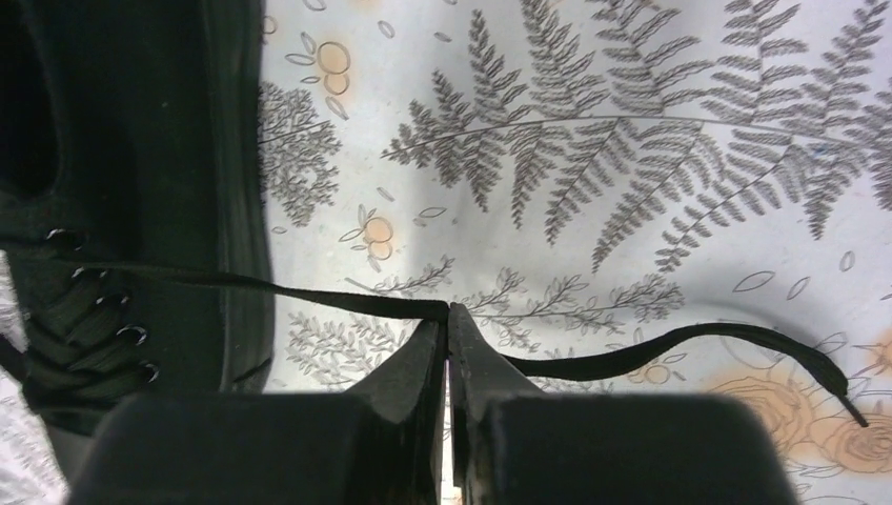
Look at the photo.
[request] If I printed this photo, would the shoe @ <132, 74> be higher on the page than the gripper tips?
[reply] yes
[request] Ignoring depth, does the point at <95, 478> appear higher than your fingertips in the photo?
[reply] no
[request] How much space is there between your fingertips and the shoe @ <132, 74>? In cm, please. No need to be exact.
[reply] 11
